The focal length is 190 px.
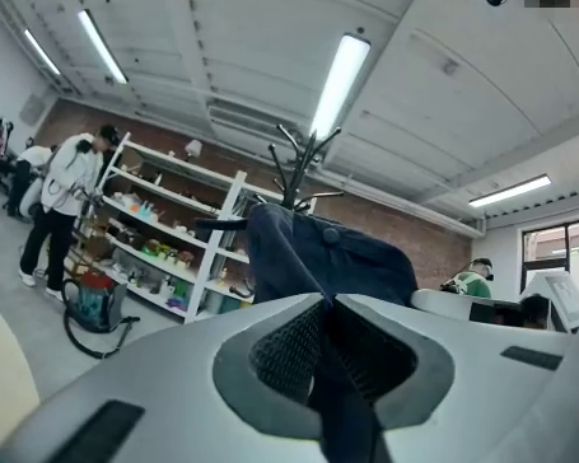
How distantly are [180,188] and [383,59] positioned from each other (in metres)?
3.155

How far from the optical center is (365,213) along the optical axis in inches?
123.81

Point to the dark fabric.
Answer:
[331, 354]

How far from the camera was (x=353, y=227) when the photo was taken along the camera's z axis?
3098 mm

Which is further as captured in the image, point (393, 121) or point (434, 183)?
point (434, 183)

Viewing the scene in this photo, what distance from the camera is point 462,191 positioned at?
239.8cm

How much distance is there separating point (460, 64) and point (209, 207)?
9.510 feet

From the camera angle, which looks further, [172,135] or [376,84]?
[172,135]

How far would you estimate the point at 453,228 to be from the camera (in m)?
3.082

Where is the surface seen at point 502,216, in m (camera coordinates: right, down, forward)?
(4.261, -0.120, 2.500)

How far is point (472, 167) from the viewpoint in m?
1.787

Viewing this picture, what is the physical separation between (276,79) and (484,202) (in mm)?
3199

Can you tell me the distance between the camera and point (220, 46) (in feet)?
4.821

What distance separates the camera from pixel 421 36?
2.439 ft

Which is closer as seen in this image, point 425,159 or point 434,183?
point 425,159

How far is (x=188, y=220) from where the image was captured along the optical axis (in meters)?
2.839

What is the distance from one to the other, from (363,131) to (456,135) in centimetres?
113.4

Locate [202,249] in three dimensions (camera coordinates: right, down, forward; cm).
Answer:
(-123.7, 28.0, 275.5)
